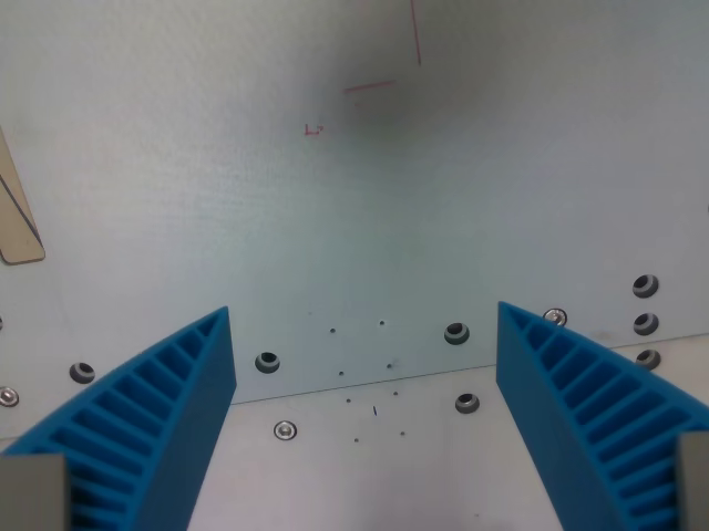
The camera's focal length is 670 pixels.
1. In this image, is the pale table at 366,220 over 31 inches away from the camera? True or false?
false
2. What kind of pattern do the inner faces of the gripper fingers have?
Parallel ridges with slots between them
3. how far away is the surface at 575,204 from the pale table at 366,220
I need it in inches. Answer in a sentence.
I'd say 4.5 inches.
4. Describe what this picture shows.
Two blue gripper fingers are held open over a pale, mostly bare surface with holes, screws and a few red marks, and part of a tan, flat piece shows at the left edge.
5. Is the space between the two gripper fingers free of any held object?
Yes, nothing is held
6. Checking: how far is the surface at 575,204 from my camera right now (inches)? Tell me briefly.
14.5 inches, roughly.
